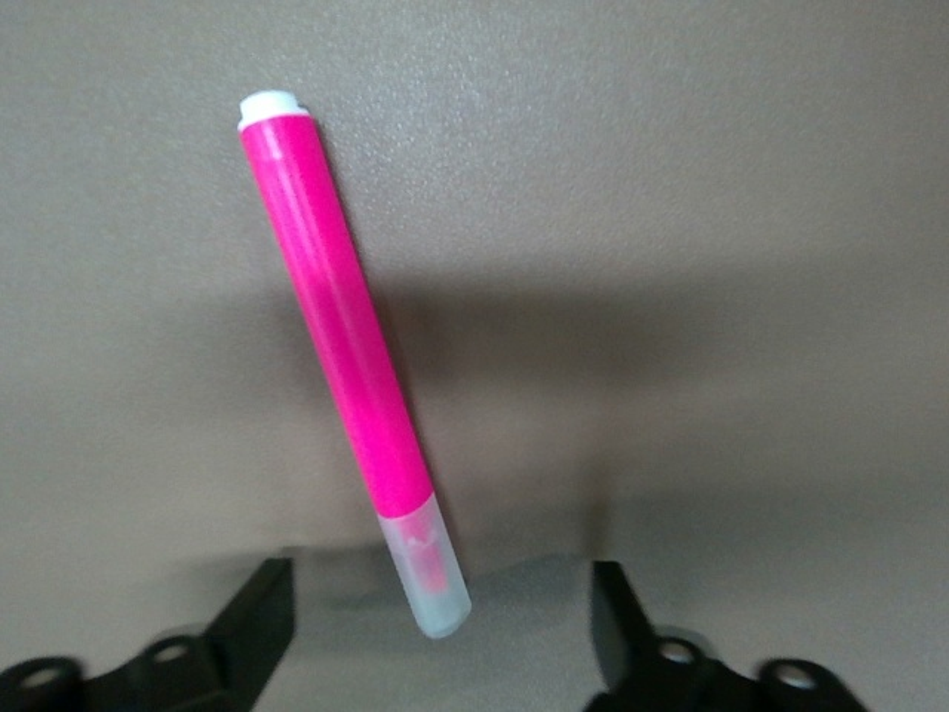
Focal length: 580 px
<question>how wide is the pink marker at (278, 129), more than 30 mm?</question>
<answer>No</answer>
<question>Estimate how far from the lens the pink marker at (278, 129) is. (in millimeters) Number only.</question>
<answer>116</answer>
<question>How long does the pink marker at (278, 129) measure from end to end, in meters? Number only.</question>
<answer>0.137</answer>
